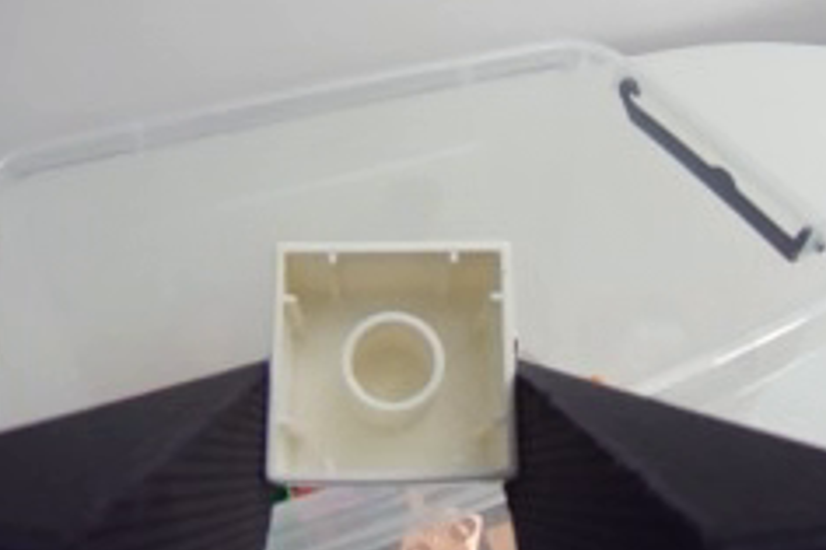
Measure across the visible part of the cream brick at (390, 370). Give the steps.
Actual span ≈ 3.1 cm
Opposite edges: (390, 246), (390, 481)
Span in pixels = 481 − 246 = 235 px
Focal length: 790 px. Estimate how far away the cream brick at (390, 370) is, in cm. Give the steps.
Depth = focal length × actual span / span in pixels = 790 × 3.1 / 235 = 10.4 cm
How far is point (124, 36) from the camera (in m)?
0.556
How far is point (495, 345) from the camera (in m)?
0.104
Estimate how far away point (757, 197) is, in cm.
27.8
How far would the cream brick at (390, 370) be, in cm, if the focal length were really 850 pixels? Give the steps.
Depth = focal length × actual span / span in pixels = 850 × 3.1 / 235 = 11.2 cm
